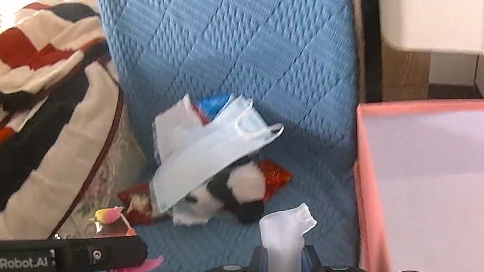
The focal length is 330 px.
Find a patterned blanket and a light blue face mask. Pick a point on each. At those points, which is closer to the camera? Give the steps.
Patterned blanket: pixel (21, 123), depth ≈ 37.9 cm
Light blue face mask: pixel (238, 130), depth ≈ 42.1 cm
Depths: 37.9 < 42.1
Answer: patterned blanket
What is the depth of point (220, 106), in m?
0.451
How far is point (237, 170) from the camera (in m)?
0.410
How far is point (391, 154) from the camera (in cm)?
40.2
